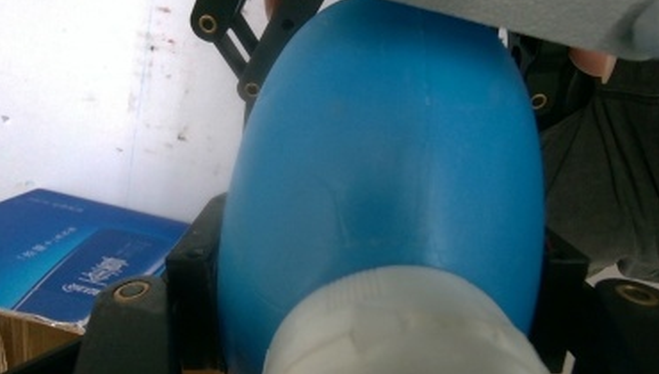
Prompt: Now determine: the spot at pixel (104, 214) or the spot at pixel (342, 145), which is farther from the camera?
Response: I'd go with the spot at pixel (104, 214).

Prompt: Checking: how far is the spot at pixel (360, 25) from my camera right now?
Response: It's roughly 0.067 m from the lens.

Prompt: Depth to the spot at pixel (57, 72), please.
Response: Its depth is about 0.319 m.

